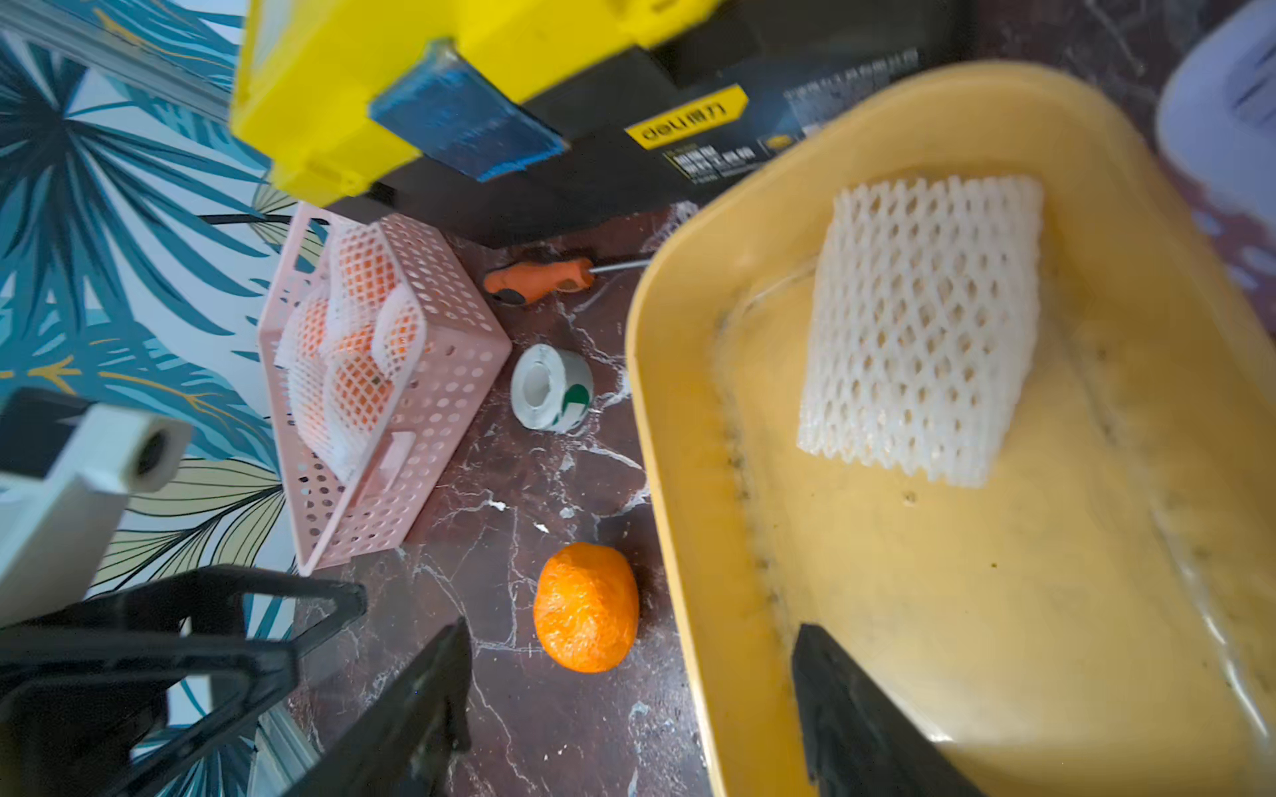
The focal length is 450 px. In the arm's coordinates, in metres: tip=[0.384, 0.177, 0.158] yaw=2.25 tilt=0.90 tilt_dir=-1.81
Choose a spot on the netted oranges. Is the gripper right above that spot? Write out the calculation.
Netted oranges: at (359, 358)
Where the gripper would land: (814, 568)
Gap right in the image ≈ -0.380 m
Gap up in the image ≈ 0.142 m
Image right, in the arm's axes = (cos(yaw), sin(yaw)) = (cos(2.25), sin(2.25)) = (-0.628, 0.778)
Image up, in the arm's axes = (-sin(yaw), cos(yaw)) = (-0.778, -0.628)
Move = gap right * image right + gap up * image up = -0.380 * (-0.628, 0.778) + 0.142 * (-0.778, -0.628) = (0.128, -0.385) m
New position = tip + move = (0.384, 0.177) + (0.128, -0.385) = (0.512, -0.208) m
Length of the move = sqrt(0.128^2 + (-0.385)^2) = 0.406 m
Lined up (within 0.02 m)? 0.406 >= 0.02, so no
